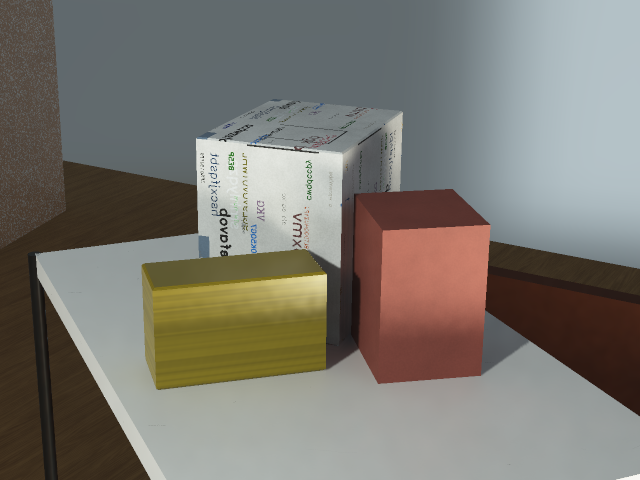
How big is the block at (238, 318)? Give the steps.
Real size ≈ 8.4 cm
Opposite edges: (144, 327), (326, 310)
Size in pixels = √((326 - 144)² + (327 - 310)²) = 183 px
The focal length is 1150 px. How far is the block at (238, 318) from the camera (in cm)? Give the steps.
Distance from the camera = focal length · real size / size in pixels = 1150 · 8.4 / 183 = 52.8 cm
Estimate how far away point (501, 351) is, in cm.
56.2
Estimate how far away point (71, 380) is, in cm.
401.8
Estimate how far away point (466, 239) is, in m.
0.51
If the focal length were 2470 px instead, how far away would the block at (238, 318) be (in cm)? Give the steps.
Distance from the camera = focal length · real size / size in pixels = 2470 · 8.4 / 183 = 113.4 cm
